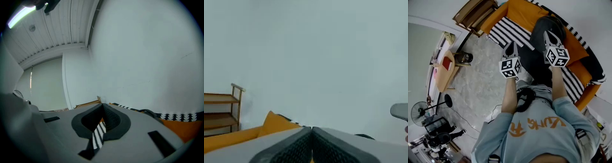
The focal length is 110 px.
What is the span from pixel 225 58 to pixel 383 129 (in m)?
1.550

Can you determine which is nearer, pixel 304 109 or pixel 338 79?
pixel 338 79

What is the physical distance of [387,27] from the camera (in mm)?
546

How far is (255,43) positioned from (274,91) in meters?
0.633

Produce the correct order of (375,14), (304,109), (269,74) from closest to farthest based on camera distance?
(375,14)
(304,109)
(269,74)

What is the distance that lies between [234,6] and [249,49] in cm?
54.7

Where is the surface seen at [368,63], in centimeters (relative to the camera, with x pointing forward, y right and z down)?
(61.5, 37.4, -10.3)

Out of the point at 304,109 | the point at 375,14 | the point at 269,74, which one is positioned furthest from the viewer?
the point at 269,74

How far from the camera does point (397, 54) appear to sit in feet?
1.709

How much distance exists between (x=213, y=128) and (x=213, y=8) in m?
1.193

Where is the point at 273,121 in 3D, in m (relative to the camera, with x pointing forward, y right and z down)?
(0.793, -0.236, 0.296)

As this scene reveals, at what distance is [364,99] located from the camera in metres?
0.622

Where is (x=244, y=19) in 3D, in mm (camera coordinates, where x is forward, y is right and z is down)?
(1157, -760, -740)

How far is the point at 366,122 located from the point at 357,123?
0.054 m

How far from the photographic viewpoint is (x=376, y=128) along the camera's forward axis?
1.885 ft

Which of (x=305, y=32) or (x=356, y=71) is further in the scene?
(x=305, y=32)

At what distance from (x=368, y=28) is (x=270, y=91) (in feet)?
3.084

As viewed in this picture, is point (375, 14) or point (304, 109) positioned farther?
point (304, 109)

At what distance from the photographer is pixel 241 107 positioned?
127.8 cm

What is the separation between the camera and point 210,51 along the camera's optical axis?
3.133ft

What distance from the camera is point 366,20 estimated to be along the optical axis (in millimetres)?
614

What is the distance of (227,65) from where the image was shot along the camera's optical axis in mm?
1139

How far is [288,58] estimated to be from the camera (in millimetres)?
929
